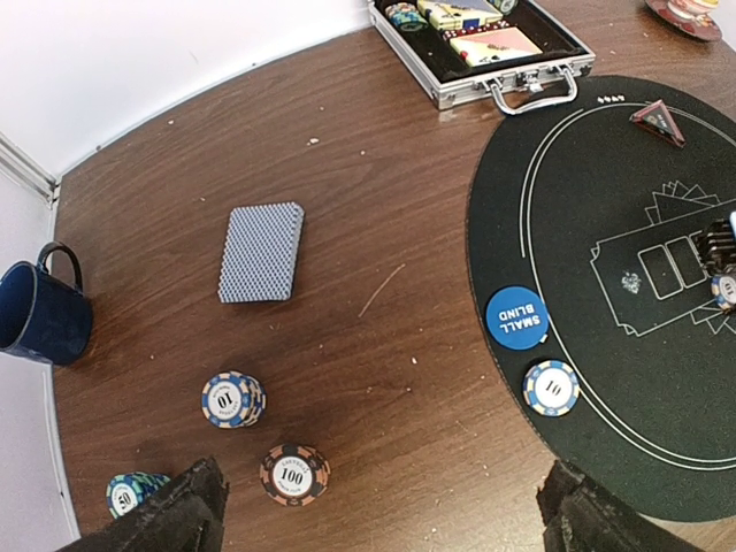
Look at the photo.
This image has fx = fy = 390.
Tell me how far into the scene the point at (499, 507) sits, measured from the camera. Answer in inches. 9.2 inches
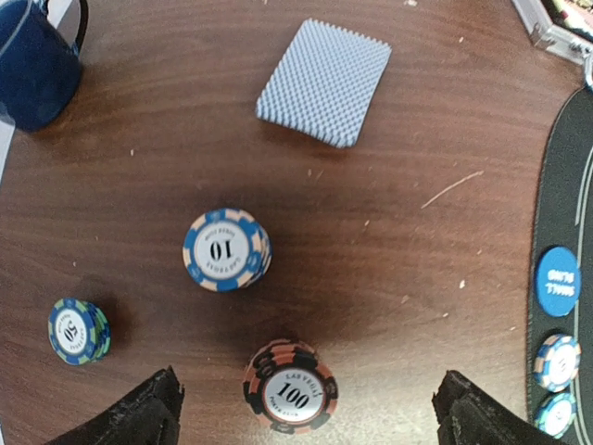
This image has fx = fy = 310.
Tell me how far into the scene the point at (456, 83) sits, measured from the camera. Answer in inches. 7.8 inches
